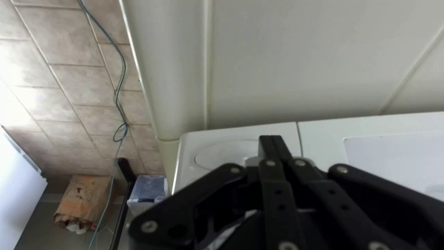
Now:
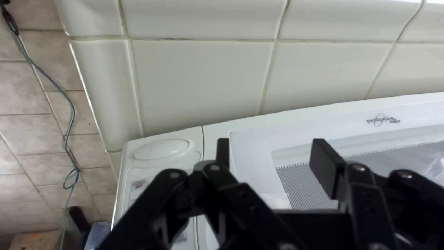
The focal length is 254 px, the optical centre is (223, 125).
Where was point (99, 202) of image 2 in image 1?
[144, 157]
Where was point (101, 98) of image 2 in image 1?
[156, 69]
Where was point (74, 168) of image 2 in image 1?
[123, 123]
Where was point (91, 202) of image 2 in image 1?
[137, 156]
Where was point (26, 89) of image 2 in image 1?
[81, 40]
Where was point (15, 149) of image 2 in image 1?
[72, 98]
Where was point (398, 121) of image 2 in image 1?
out of view
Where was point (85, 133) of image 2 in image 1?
[134, 90]
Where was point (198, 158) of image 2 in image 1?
hidden
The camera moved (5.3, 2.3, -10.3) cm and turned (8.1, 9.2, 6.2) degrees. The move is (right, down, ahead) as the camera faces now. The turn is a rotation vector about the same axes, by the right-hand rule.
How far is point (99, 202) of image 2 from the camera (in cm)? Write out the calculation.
Match in image 1: (144, 157)
Lens distortion: small
Corrected for the turn = (144, 157) rotated by (-8.1, -9.2, -6.2) degrees = (100, 210)
Disparity in y = 210 - 202 = 8 px, too small to triangulate
Estimated depth ≈ 190.8 cm
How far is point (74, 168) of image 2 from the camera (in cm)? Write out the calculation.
Match in image 1: (123, 123)
Lens distortion: small
Corrected for the turn = (123, 123) rotated by (-8.1, -9.2, -6.2) degrees = (73, 175)
Disparity in y = 175 - 168 = 7 px, too small to triangulate
Estimated depth ≈ 163.8 cm
